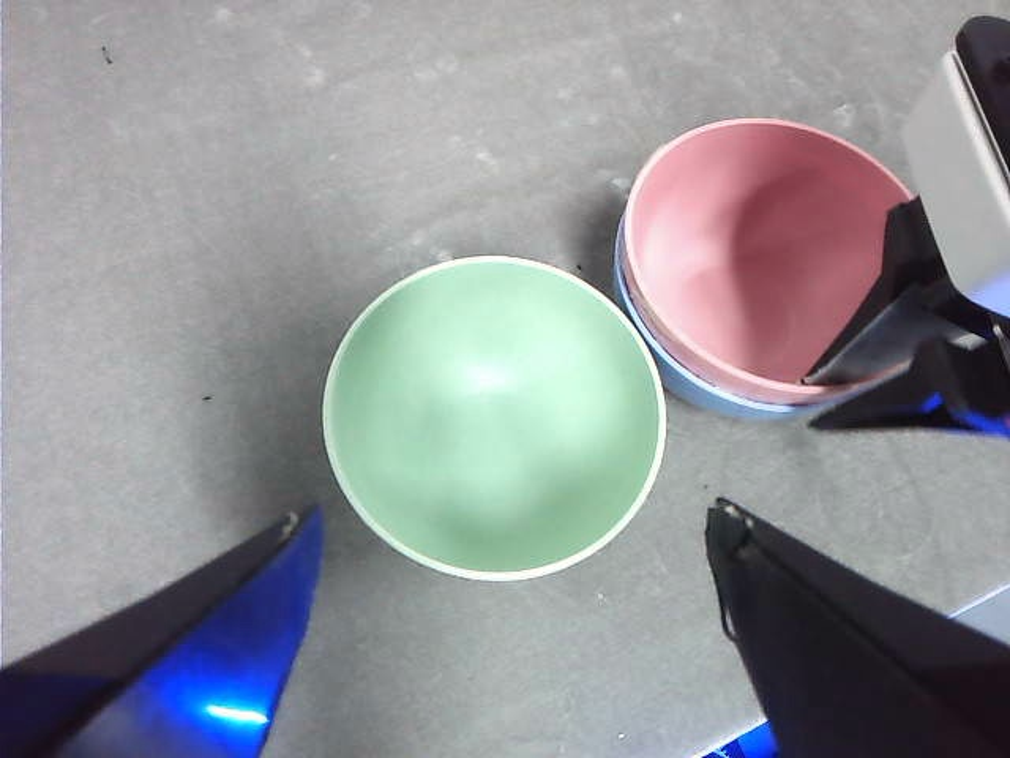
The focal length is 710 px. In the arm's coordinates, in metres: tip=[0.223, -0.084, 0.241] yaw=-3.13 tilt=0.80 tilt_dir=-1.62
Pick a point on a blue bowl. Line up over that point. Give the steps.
Blue bowl: at (695, 387)
Spot straight below the gripper: (488, 646)
Error right in the image ≈ 0.096 m
Error up in the image ≈ 0.111 m
Image right, in the arm's axes = (cos(yaw), sin(yaw)) = (cos(-3.13), sin(-3.13)) = (-1.000, -0.012)
Image up, in the arm's axes = (-sin(yaw), cos(yaw)) = (0.012, -1.000)
Move = error right × image right + error up × image up = 0.096 × (-1.000, -0.012) + 0.111 × (0.012, -1.000) = (-0.095, -0.112) m
Goal = tip + move = (0.223, -0.084) + (-0.095, -0.112) = (0.128, -0.196) m
Length of the move = √((-0.095)² + (-0.112)²) = 0.147 m
Lined up before moving (within 0.02 m)? 0.147 ≥ 0.02, so no
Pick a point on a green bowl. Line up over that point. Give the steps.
Green bowl: at (491, 420)
Spot straight below the gripper: (488, 646)
Error right in the image ≈ 0.000 m
Error up in the image ≈ 0.116 m
Image right, in the arm's axes = (cos(yaw), sin(yaw)) = (cos(-3.13), sin(-3.13)) = (-1.000, -0.012)
Image up, in the arm's axes = (-sin(yaw), cos(yaw)) = (0.012, -1.000)
Move = error right × image right + error up × image up = 0.000 × (-1.000, -0.012) + 0.116 × (0.012, -1.000) = (0.001, -0.116) m
Goal = tip + move = (0.223, -0.084) + (0.001, -0.116) = (0.224, -0.200) m
Length of the move = √(0.001² + (-0.116)²) = 0.116 m
Lined up before moving (within 0.02 m)? 0.116 ≥ 0.02, so no
